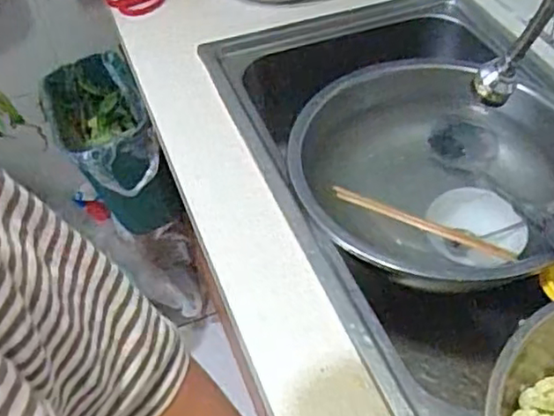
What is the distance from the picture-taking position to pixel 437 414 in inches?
21.96

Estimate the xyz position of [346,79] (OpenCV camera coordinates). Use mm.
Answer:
(101, -185, 903)

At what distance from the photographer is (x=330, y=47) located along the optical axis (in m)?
0.991

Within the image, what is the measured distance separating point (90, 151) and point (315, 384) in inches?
24.99

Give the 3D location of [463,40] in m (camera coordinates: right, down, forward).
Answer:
(0.303, -0.273, 0.999)

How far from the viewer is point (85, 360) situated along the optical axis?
29.3cm

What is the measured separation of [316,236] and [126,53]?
56.2 centimetres

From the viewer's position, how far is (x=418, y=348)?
80.2 cm

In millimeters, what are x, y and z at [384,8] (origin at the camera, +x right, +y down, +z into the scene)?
(177, -330, 1025)

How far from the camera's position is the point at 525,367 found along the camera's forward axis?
1.702 ft

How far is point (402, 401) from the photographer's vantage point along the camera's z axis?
0.560 m

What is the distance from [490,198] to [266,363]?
376 millimetres

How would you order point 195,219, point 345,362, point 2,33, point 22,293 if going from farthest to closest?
point 2,33, point 195,219, point 345,362, point 22,293

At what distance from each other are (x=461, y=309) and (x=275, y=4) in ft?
1.920

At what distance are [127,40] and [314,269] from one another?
614 millimetres

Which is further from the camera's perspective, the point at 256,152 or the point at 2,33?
the point at 2,33

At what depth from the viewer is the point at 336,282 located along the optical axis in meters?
0.648

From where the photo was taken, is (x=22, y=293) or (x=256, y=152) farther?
(x=256, y=152)

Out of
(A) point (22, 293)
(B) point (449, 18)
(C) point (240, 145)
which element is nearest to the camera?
(A) point (22, 293)

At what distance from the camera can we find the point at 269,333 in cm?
61.3

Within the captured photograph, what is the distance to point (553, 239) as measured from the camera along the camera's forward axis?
0.693 metres

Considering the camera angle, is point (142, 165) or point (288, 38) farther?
point (142, 165)

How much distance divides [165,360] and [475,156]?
64.3 cm
